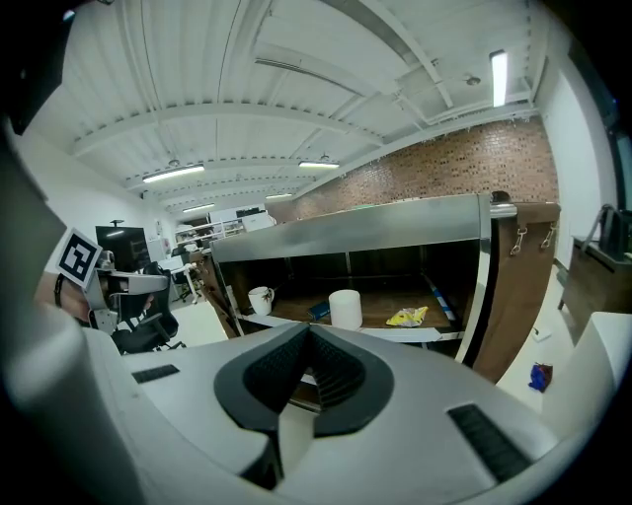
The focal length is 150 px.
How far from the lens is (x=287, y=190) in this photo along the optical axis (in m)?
5.553

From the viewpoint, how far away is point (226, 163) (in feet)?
9.025

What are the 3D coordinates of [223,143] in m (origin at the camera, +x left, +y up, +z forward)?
(1.659, 1.986, 2.120)

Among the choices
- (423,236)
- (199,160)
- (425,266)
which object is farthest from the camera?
(199,160)

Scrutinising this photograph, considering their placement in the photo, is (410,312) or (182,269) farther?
(182,269)

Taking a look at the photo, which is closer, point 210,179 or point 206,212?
point 210,179

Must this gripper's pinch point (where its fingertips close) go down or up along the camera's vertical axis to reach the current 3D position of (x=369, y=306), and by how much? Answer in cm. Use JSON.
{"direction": "down", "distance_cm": 12.8}

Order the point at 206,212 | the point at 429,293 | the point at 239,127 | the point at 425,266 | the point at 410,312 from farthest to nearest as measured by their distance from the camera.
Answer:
the point at 206,212
the point at 239,127
the point at 425,266
the point at 429,293
the point at 410,312

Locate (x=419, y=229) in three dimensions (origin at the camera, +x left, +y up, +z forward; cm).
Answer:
(-18.2, 3.9, 22.7)

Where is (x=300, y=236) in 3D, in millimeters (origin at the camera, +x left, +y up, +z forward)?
(30, 34, 316)

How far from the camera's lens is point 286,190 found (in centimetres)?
554.1

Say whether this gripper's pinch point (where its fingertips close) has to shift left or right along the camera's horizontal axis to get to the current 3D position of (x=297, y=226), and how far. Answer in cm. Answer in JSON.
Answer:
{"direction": "left", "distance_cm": 2.9}

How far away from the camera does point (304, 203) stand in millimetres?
5761

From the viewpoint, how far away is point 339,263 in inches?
30.20

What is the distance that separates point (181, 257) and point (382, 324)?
3.756m

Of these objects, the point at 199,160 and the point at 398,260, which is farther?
the point at 199,160

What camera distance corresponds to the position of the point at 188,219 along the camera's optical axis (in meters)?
4.207

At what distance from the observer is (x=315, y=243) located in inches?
12.09

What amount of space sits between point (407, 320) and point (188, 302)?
366.6 centimetres

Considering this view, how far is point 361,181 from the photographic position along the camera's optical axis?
384.2 centimetres

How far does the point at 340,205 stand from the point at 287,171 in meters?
1.969

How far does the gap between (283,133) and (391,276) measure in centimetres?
304.1

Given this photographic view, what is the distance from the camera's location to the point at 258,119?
1.800 m

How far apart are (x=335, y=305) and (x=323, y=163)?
3.757m

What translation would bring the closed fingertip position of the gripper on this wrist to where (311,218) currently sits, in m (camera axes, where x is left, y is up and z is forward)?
(-0.001, 0.121, 0.189)

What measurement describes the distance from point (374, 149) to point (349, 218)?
432.1 centimetres

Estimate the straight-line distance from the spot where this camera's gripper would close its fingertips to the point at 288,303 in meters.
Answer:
0.515
